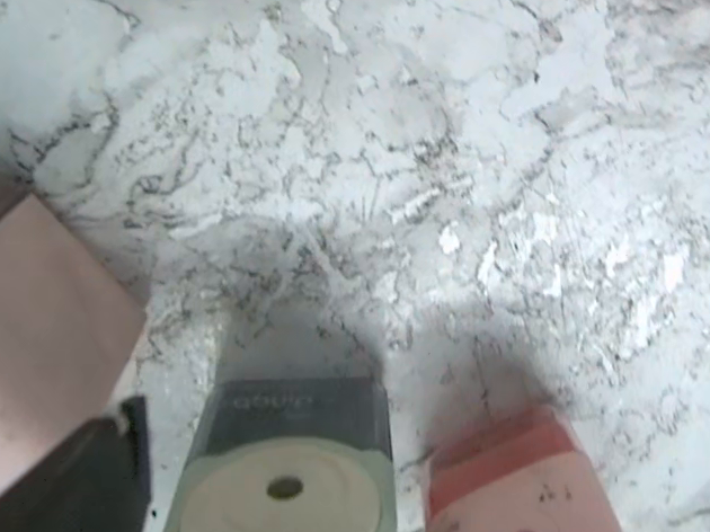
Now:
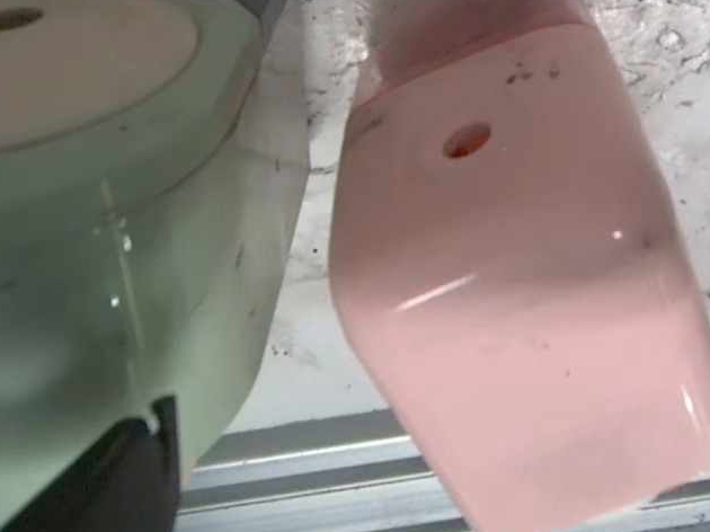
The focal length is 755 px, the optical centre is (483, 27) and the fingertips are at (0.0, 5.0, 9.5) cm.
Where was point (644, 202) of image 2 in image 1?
out of view
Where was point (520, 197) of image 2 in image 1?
out of view
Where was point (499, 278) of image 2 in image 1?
out of view
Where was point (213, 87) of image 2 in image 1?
[389, 519]
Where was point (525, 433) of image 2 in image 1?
out of view
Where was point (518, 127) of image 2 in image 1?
out of view
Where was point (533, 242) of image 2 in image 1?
out of view
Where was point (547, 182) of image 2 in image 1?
out of view
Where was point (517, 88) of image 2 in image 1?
[547, 505]
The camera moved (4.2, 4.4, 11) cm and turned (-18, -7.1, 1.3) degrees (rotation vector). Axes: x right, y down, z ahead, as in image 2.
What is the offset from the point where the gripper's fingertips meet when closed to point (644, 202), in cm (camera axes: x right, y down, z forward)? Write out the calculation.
Same point in image 1: out of view, so can't triangulate
Depth: about 10.4 cm
Right of the camera = (x - centre x) * depth / focal length = (644 - 483) * 10.4 / 755 = 2.2 cm
Down from the camera = (y - centre y) * depth / focal length = (202 - 27) * 10.4 / 755 = 2.4 cm
From the fingertips = (right, down, depth) - fingertips = (2.2, 2.4, 10.4) - (0.0, 5.0, 9.5) = (2.2, -2.6, 0.9) cm
Would the fingertips close on that exact spot? no
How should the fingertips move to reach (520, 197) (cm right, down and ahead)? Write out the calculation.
Same point in image 1: out of view, so can't triangulate
Depth: about 10.5 cm
Right of the camera: about 0.5 cm
Down from the camera: about 2.2 cm
From the fingertips = (right, down, depth) - fingertips = (0.5, 2.2, 10.5) - (0.0, 5.0, 9.5) = (0.5, -2.8, 1.0) cm
Would the fingertips close on that exact spot? no
